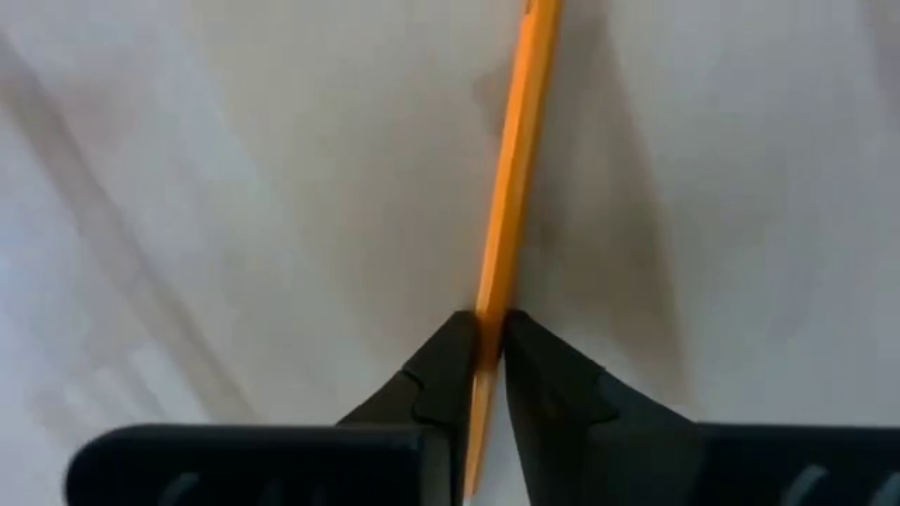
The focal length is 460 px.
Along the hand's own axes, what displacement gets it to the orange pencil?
Expressed in the hand's own frame, the displacement to the orange pencil is 0.2 inches to the right, 2.6 inches up and 0.1 inches back.
